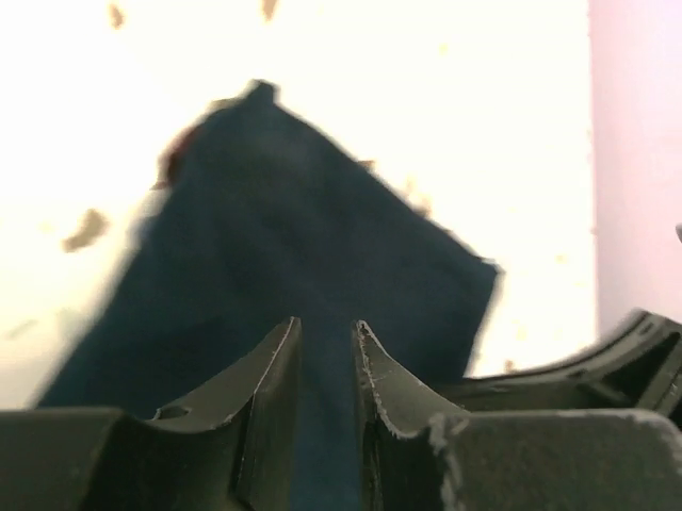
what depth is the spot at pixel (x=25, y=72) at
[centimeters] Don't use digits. fourteen centimetres
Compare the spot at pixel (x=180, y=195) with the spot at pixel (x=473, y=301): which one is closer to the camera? the spot at pixel (x=180, y=195)
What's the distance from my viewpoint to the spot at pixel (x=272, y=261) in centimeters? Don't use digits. nineteen centimetres
